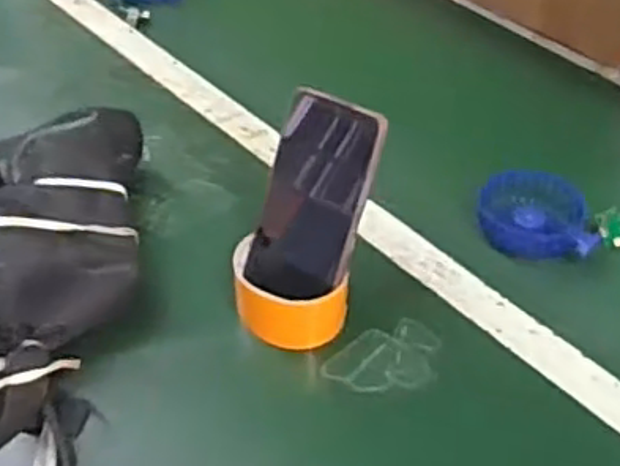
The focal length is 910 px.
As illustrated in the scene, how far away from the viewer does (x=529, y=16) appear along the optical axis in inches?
39.71

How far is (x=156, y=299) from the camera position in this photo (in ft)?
2.31

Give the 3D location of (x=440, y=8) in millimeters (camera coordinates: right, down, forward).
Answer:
(191, -328, 1304)

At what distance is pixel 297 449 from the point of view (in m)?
0.61

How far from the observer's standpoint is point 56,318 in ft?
2.08

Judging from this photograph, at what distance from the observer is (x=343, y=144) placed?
24.83 inches

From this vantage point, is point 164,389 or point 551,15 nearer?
point 164,389

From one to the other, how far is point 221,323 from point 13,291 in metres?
0.15

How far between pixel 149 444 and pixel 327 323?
148 millimetres

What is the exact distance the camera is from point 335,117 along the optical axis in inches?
24.91

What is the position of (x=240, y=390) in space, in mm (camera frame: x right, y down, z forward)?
(-47, 109, 642)

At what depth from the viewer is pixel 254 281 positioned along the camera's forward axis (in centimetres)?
66.5

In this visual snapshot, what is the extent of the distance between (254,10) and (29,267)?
84.1 cm

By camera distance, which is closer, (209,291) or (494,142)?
(209,291)

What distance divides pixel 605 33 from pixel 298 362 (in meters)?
0.50

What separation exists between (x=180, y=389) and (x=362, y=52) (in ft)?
2.71

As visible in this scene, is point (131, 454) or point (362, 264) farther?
point (362, 264)

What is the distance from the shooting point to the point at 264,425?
61.9 centimetres

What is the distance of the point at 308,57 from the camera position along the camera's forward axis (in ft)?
4.52

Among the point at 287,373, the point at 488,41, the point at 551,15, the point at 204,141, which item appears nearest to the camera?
the point at 287,373

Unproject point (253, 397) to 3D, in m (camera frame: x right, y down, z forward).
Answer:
(-0.038, 0.113, 0.639)

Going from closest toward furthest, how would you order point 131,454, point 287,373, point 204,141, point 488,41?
point 131,454, point 287,373, point 204,141, point 488,41

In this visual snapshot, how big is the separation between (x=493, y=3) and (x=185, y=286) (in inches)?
21.83
